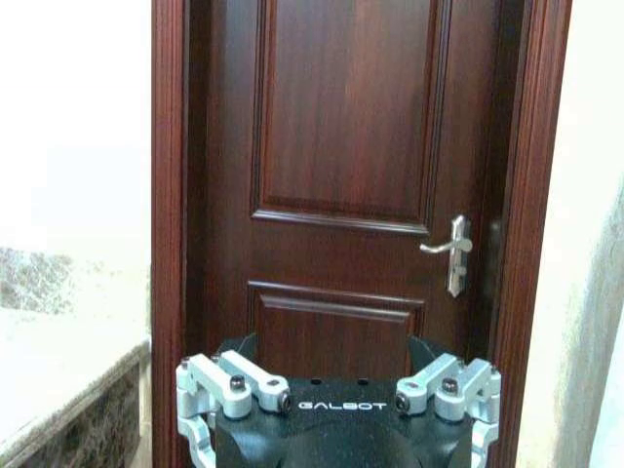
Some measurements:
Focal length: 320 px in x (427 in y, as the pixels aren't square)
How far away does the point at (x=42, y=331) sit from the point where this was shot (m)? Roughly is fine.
approx. 0.63 m
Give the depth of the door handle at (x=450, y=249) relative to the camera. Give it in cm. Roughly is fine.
approx. 69 cm
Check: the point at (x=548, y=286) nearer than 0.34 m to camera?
no
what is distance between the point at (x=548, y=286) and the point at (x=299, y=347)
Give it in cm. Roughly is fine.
approx. 53 cm
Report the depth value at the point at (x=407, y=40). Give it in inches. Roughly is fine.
approx. 28 in
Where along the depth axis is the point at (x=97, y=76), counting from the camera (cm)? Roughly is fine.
approx. 66 cm
